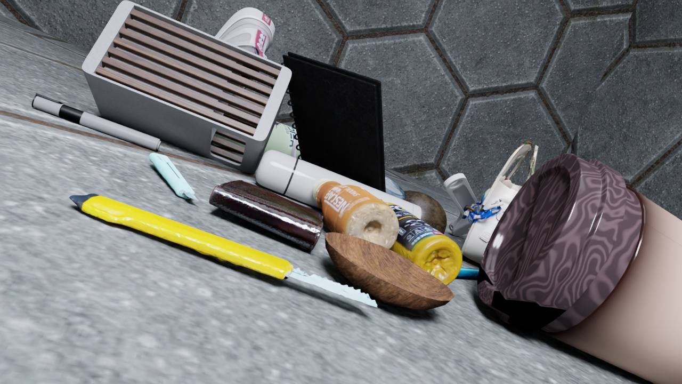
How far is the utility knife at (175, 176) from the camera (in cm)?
46.6
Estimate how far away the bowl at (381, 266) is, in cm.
39.0
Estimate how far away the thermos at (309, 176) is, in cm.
65.5
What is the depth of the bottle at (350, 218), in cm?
54.4
